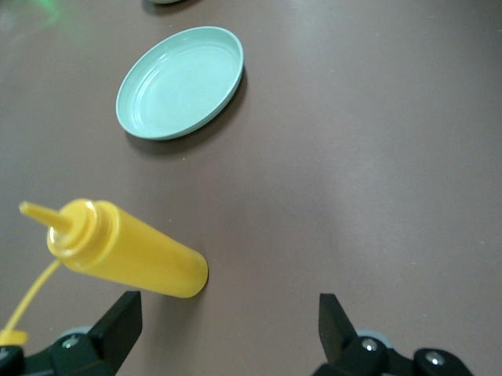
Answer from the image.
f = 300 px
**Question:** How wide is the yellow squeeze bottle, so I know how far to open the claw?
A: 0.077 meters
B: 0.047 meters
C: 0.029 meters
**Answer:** B

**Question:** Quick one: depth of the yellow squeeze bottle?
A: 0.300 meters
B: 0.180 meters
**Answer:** B

